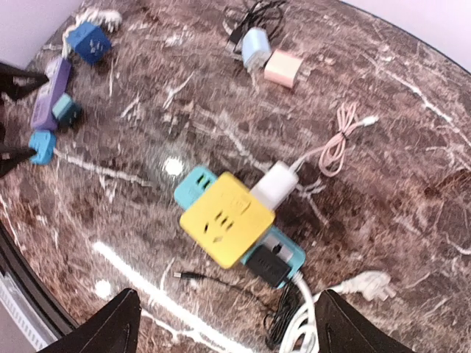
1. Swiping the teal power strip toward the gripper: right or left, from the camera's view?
right
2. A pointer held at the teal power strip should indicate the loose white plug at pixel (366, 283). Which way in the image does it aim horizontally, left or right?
right
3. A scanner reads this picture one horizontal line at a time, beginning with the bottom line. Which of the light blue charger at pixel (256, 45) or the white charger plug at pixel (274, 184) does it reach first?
the white charger plug
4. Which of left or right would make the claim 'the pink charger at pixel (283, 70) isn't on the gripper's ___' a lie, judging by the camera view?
right
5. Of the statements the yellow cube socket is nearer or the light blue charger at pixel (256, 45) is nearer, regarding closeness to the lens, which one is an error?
the light blue charger is nearer
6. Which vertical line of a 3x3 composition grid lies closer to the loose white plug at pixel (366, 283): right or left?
right
